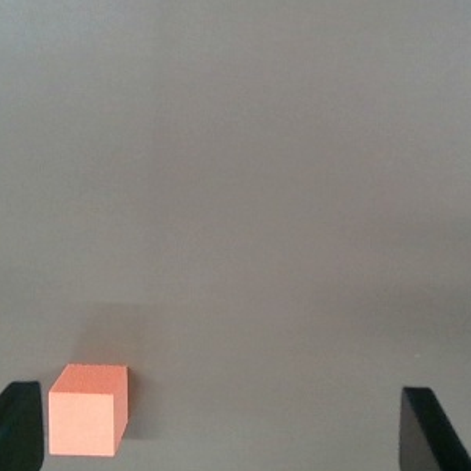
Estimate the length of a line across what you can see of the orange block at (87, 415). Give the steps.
True size ≈ 8.0 cm
Edges: (87, 366), (87, 454)
Apparent size = 454 − 366 = 88 px
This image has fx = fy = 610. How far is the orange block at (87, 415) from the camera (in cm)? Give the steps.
Depth = focal length × true size / apparent size = 610 × 8.0 / 88 = 55.5 cm
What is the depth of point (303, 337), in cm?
61.0
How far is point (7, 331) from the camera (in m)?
0.60
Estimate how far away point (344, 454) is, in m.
0.63
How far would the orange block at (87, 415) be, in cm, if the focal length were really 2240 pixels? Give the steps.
Depth = focal length × true size / apparent size = 2240 × 8.0 / 88 = 203.6 cm
